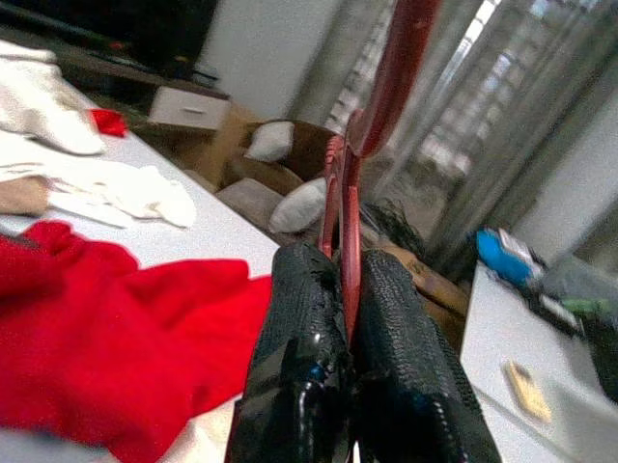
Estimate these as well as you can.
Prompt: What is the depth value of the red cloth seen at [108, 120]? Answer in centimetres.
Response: 89.1 cm.

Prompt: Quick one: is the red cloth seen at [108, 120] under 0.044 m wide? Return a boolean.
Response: False

